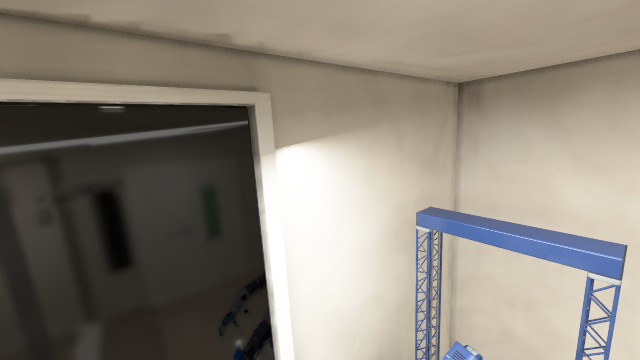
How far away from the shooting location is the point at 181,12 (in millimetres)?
561

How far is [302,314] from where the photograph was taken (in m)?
1.095

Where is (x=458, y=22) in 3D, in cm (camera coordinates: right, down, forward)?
(38.9, -44.3, 71.0)

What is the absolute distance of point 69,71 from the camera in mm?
585

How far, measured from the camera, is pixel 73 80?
1.939ft

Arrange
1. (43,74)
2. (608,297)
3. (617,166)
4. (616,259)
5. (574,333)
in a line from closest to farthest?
(43,74) → (616,259) → (617,166) → (608,297) → (574,333)

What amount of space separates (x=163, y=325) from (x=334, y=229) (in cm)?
70.1

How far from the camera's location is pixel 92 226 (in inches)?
23.81

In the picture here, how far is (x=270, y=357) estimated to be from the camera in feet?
3.155

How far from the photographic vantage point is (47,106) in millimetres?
539

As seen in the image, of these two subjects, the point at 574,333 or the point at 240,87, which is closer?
the point at 240,87

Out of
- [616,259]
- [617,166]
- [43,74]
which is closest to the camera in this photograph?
[43,74]

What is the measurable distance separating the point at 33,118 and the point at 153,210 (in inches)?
11.81

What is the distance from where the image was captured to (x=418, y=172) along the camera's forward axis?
1544 millimetres

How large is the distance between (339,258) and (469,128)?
4.237 ft

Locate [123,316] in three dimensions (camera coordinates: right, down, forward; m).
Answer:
(-0.515, 0.357, 0.662)

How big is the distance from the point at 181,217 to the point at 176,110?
0.298 m

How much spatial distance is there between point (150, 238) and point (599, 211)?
200.3 cm

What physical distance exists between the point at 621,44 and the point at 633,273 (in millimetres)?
1087

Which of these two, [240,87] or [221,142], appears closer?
[221,142]

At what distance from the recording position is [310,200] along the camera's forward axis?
1057mm

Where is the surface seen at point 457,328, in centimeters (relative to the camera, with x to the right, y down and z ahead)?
(110.5, 119.3, 203.0)

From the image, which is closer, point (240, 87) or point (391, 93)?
point (240, 87)
